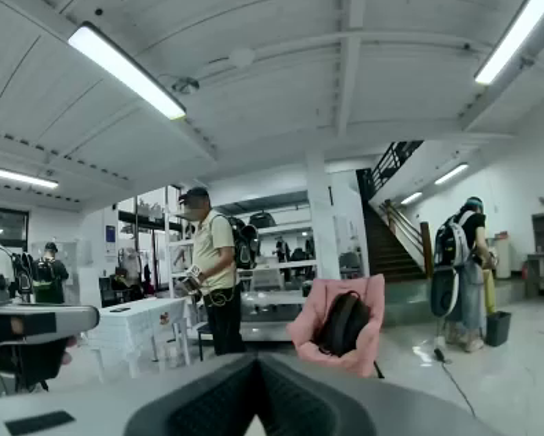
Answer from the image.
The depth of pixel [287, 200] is 2.82 m.
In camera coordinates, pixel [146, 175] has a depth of 3.56 m.
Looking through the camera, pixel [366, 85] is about 2.15 m away.
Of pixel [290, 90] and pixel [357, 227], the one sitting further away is pixel [357, 227].
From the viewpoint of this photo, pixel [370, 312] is 1.29 m away.
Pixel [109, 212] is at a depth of 4.85 m.
